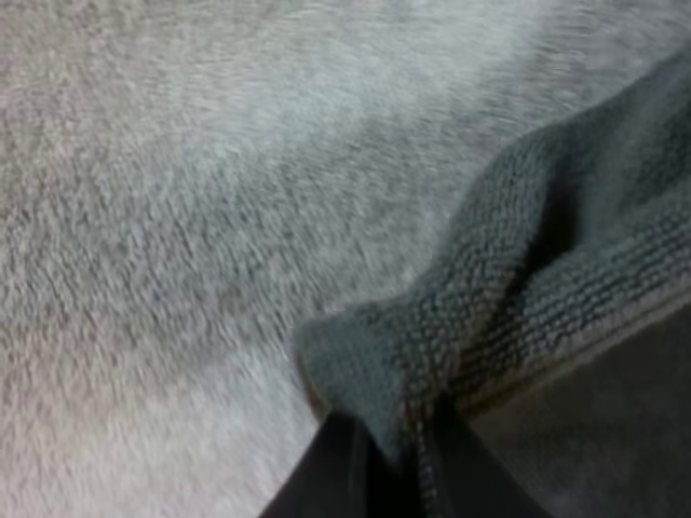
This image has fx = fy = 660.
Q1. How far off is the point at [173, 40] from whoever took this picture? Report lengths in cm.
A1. 20.8 centimetres

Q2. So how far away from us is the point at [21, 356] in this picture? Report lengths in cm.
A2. 21.4 centimetres

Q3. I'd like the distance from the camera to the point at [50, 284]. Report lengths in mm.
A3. 213 millimetres

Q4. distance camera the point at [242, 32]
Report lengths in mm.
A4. 211 millimetres

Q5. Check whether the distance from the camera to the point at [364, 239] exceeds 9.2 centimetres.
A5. Yes

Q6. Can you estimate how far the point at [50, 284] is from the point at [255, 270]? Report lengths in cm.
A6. 6.5 centimetres

